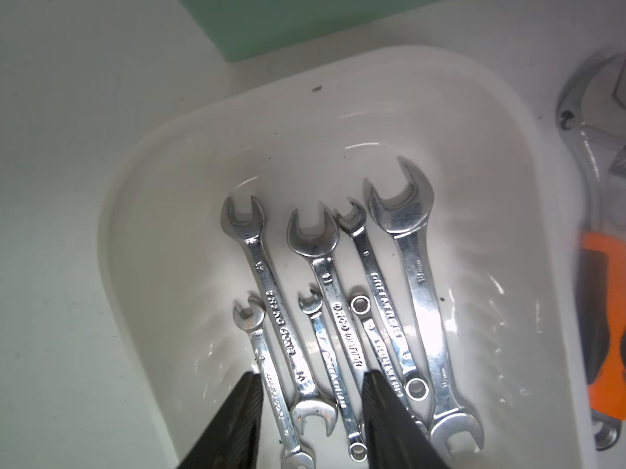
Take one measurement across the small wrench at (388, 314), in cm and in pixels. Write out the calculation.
Actual size ≈ 11.8 cm
Edge pixels: (351, 215), (420, 400)
Size in the image = √((420 − 351)² + (400 − 215)²) = 197 px
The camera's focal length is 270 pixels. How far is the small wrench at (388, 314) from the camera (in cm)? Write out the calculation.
Depth = focal length × actual size ÷ size in the image = 270 × 11.8 ÷ 197 = 16.2 cm
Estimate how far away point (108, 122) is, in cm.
15.9
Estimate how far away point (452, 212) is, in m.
0.151
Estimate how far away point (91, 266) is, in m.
0.173
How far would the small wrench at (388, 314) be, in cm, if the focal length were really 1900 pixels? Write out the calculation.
Depth = focal length × actual size ÷ size in the image = 1900 × 11.8 ÷ 197 = 113.8 cm
